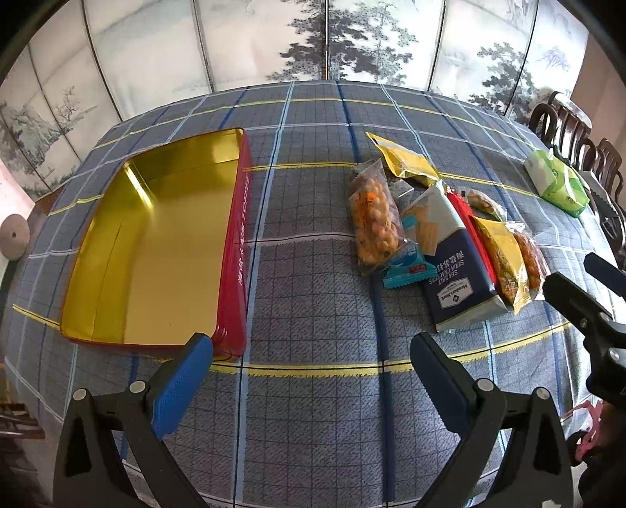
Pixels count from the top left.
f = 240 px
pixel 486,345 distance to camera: 15.9 centimetres
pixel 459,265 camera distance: 15.7 centimetres
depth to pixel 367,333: 17.0 centimetres
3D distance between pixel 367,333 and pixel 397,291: 4.4 centimetres
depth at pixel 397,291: 18.7 centimetres
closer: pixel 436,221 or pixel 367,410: pixel 367,410
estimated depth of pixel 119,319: 17.7 centimetres
